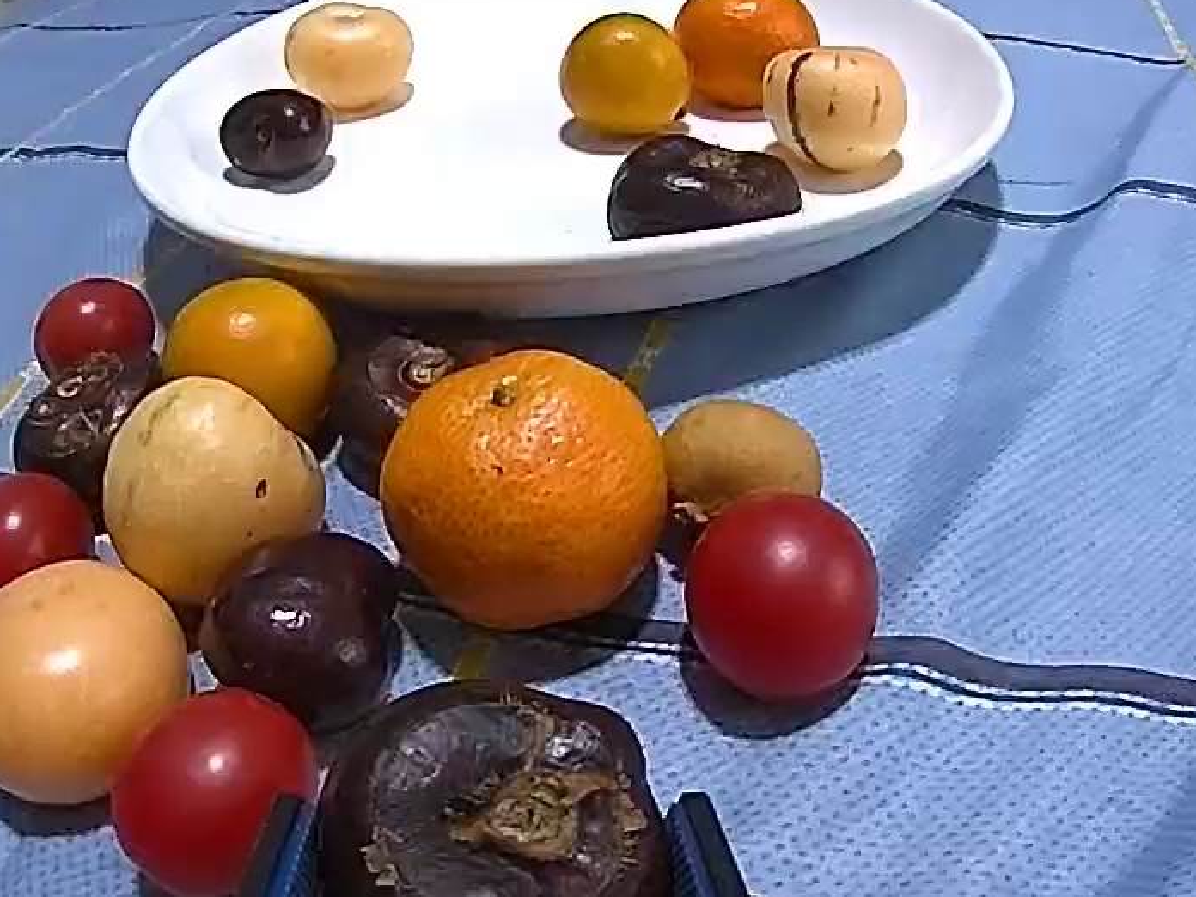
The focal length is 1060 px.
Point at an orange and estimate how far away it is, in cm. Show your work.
Location: (523, 475)
Edge pixels: (394, 541), (658, 442)
Apparent span = sqrt((658 - 394)^2 + (541 - 442)^2) = 282 px
Physical span ≈ 4.5 cm
Distance = focal length * physical span / apparent span = 1060 * 4.5 / 282 = 16.9 cm
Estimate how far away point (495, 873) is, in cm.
10.9
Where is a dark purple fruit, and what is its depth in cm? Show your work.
Location: (303, 621)
Edge pixels: (228, 579), (392, 663)
Apparent span = sqrt((392 - 228)^2 + (663 - 579)^2) = 184 px
Physical span ≈ 2.9 cm
Distance = focal length * physical span / apparent span = 1060 * 2.9 / 184 = 16.7 cm
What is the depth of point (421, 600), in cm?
18.8
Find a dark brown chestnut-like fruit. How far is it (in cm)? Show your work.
Location: (494, 870)
Edge pixels: (320, 850), (664, 850)
Apparent span = 664 - 320 = 344 px
Physical span ≈ 3.8 cm
Distance = focal length * physical span / apparent span = 1060 * 3.8 / 344 = 11.7 cm
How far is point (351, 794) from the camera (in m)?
0.12
